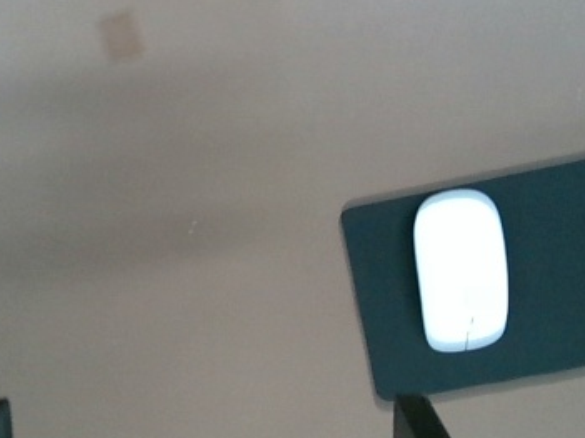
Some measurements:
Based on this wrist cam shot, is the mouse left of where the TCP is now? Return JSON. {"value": false}
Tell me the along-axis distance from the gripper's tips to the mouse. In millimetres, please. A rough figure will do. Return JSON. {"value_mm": 272}
